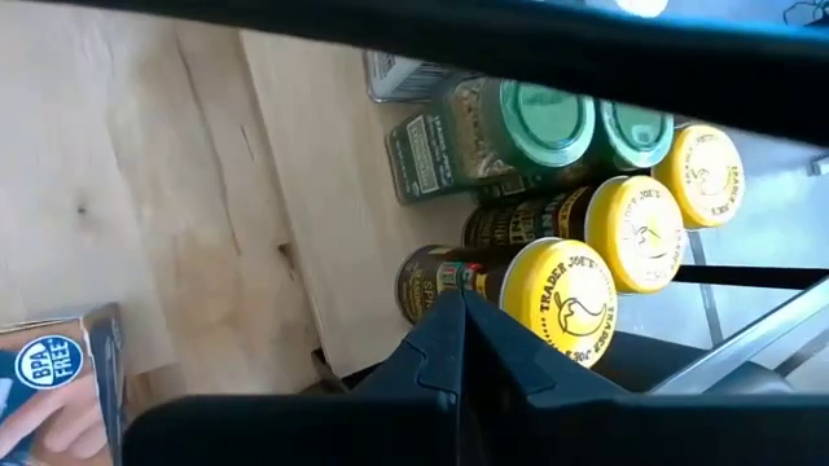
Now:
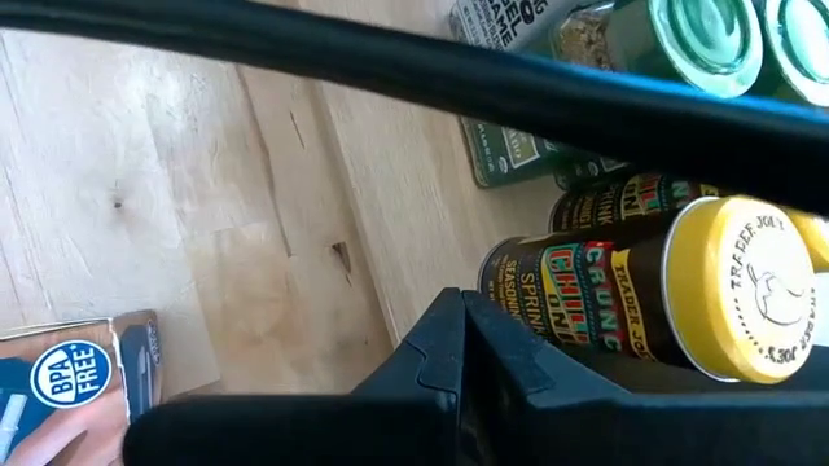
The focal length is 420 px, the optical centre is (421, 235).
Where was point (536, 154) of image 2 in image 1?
[436, 186]
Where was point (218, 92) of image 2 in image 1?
[174, 107]
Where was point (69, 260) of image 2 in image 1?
[38, 260]
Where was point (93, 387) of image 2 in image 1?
[68, 372]
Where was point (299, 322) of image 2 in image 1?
[247, 312]
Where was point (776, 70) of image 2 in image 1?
[606, 141]
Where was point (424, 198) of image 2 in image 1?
[353, 212]
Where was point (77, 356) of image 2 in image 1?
[53, 348]
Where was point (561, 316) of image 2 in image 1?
hidden
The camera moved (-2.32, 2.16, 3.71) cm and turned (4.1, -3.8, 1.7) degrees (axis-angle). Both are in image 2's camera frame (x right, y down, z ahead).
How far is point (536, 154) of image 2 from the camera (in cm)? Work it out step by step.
Match in image 1: (436, 186)
Lens distortion: small
With the camera's turn undone = (436, 186) rotated by (-4.1, 3.8, -1.7) degrees = (463, 215)
Disparity in x = 463 - 536 = -73 px
Pixels from centre = 463 - 421 = 42 px
Depth = (focal length · move right - pixels from centre · move ahead) / disparity = (420 · (-2.32) - 42 · 3.71) / (-73) = (-974.4 - 155.82) / (-73) = -1130.22 / (-73) = 15.5 cm
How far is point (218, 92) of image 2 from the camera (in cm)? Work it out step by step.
Match in image 1: (174, 107)
Lens distortion: small
With the camera's turn undone = (174, 107) rotated by (-4.1, 3.8, -1.7) degrees = (211, 150)
Disparity in y = 150 - 92 = 58 px
Pixels from centre = 150 - 235 = -85 px
Depth = (focal length · move down - pixels from centre · move ahead) / disparity = (420 · 2.16 - (-85) · 3.71) / 58 = (907.2 - (-315.35)) / 58 = 1222.55 / 58 = 21.1 cm
